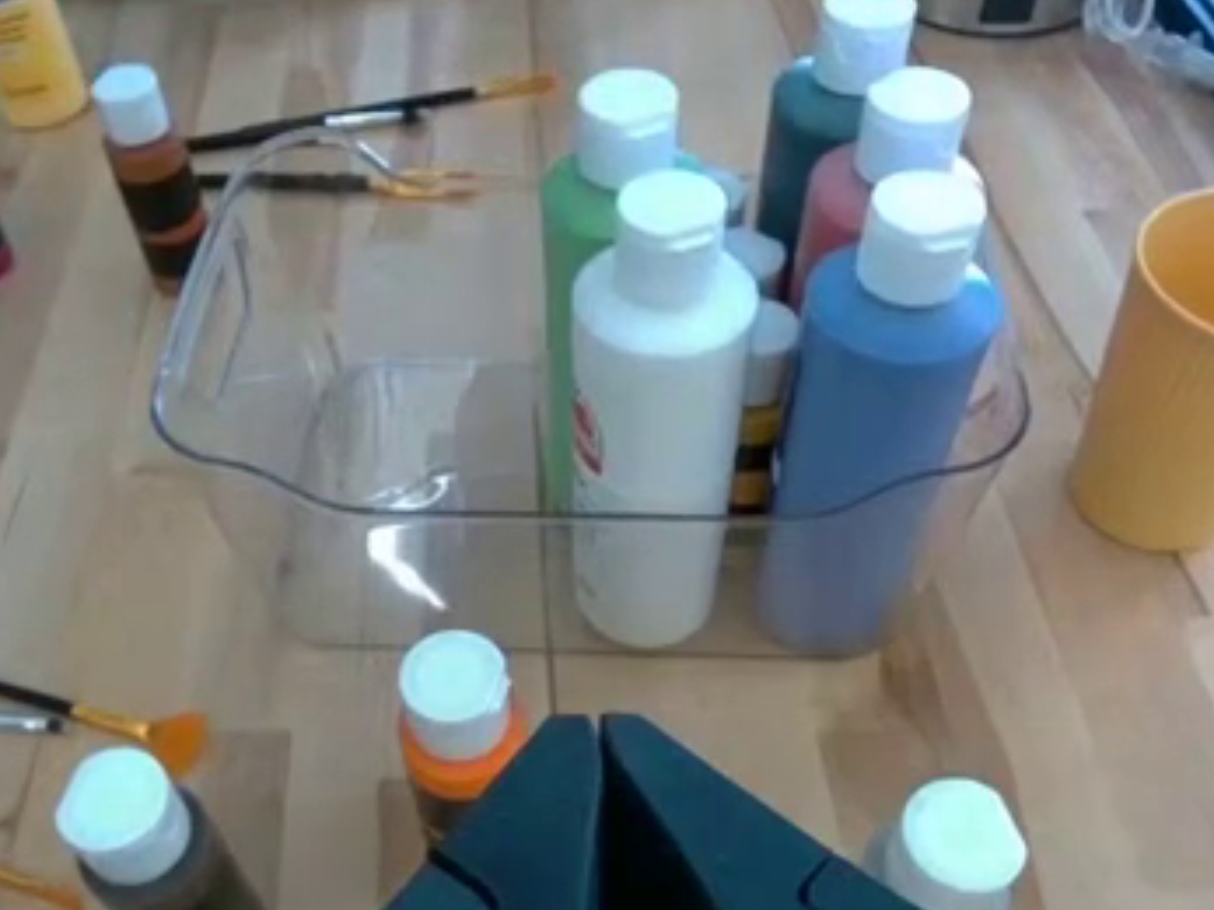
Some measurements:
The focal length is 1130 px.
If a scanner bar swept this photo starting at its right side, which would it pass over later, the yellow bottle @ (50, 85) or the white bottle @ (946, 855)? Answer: the yellow bottle
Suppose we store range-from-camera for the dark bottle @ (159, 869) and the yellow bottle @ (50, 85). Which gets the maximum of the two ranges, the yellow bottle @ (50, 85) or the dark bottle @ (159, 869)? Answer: the yellow bottle
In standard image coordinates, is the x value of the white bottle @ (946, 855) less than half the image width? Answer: no
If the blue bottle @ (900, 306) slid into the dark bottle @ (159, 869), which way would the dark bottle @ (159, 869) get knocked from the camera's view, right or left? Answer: left
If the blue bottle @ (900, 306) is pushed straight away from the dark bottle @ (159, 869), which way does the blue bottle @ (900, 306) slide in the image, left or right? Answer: right
